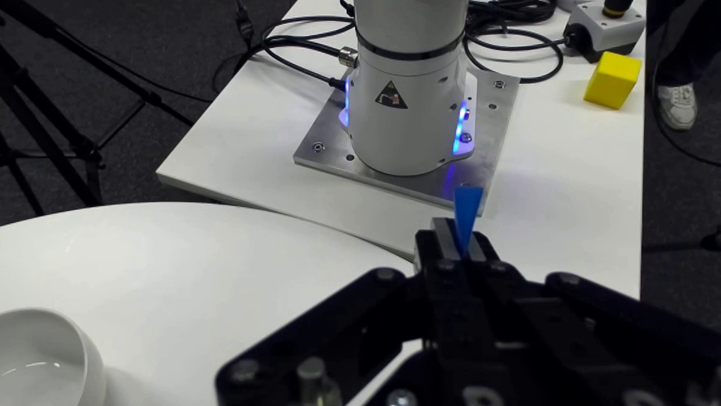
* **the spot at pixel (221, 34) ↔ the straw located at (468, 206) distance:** 2.13 m
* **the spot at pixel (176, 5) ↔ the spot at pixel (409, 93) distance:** 2.19 m
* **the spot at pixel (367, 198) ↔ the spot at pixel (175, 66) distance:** 1.70 m
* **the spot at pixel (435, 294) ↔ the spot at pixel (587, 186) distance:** 0.48 m
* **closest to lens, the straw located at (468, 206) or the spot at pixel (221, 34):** the straw located at (468, 206)
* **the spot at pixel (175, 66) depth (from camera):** 1.87 m
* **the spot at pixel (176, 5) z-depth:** 2.15 m
